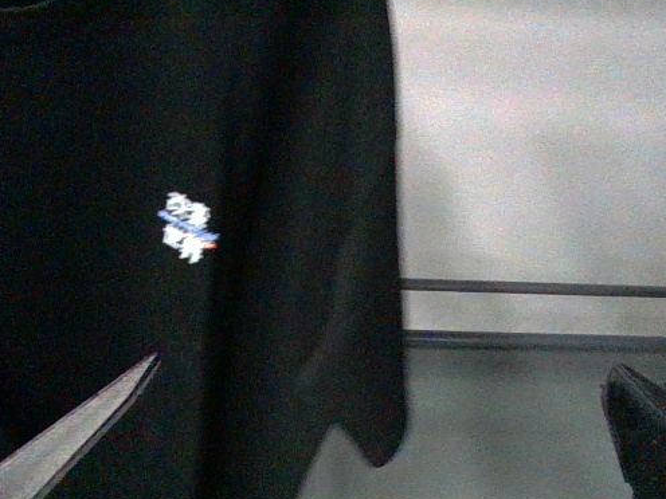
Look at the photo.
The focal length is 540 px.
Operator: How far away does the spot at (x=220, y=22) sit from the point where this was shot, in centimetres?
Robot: 22.3 centimetres
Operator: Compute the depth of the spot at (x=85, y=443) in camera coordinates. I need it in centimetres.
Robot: 7.2 centimetres
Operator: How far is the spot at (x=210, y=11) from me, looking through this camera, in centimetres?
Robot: 22.0 centimetres
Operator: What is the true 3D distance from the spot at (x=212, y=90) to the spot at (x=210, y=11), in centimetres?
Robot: 3.2 centimetres
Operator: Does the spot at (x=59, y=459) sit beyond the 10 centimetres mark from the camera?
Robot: no
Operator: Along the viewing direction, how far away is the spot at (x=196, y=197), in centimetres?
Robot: 26.9 centimetres
